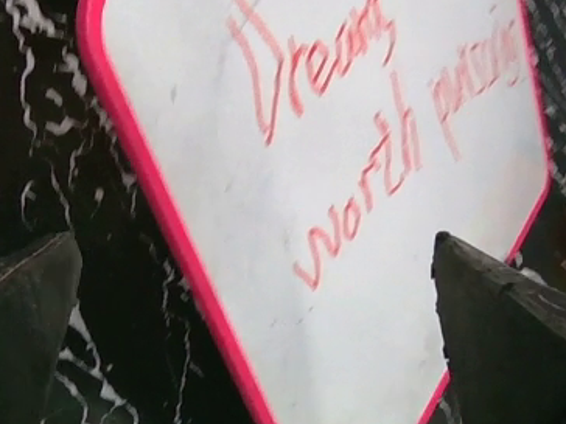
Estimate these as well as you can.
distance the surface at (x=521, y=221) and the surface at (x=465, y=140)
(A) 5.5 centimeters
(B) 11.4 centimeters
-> (B) 11.4 centimeters
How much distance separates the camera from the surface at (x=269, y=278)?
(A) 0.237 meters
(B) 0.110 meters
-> (A) 0.237 meters
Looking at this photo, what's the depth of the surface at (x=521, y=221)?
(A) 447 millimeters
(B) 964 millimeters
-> (A) 447 millimeters
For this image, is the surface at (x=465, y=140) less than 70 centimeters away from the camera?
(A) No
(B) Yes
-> (B) Yes
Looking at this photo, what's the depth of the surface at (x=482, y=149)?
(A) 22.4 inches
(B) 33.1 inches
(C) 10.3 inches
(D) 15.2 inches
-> (D) 15.2 inches
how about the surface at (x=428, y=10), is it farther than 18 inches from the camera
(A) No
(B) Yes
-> (A) No
